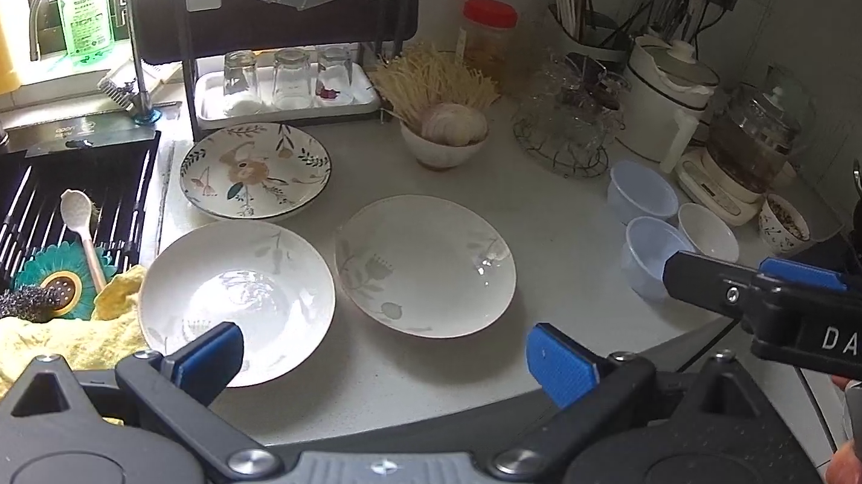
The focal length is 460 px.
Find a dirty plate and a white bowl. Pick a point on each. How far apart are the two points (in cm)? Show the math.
Dirty plate: pixel (422, 264), depth ~ 49.3 cm
White bowl: pixel (636, 191), depth ~ 63.0 cm
Difference in the image plane ~ 36.3 cm
Depth difference = 63.0 - 49.3 = 13.7 cm
Distance = sqrt(difference in the image plane**2 + depth difference**2) = sqrt(36.3**2 + 13.7**2) = 38.8 cm
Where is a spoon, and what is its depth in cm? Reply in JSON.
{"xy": [77, 207], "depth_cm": 54.4}
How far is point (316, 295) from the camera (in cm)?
42.7
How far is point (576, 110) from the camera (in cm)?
60.5
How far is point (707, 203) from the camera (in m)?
0.638
